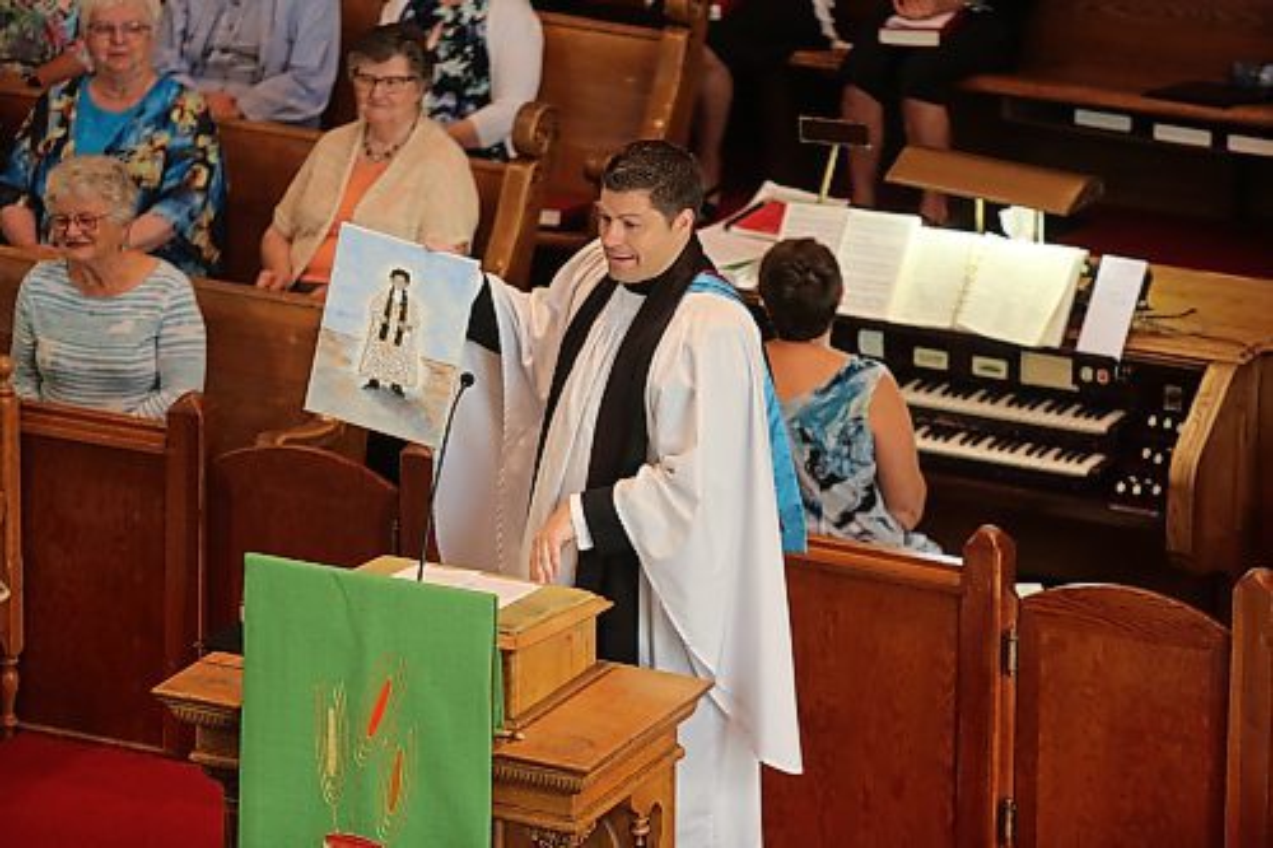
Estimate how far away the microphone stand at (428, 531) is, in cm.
949.7
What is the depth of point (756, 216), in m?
14.759
